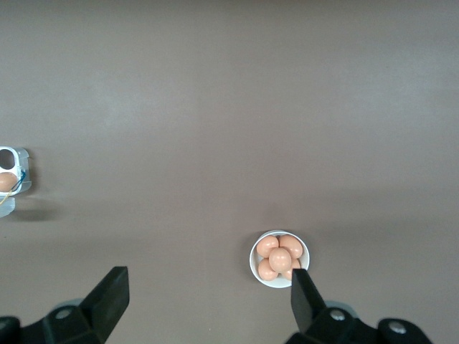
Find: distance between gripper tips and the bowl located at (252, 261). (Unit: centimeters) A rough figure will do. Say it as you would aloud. forty-two centimetres
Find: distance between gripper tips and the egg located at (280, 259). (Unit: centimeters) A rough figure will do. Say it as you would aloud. thirty-eight centimetres
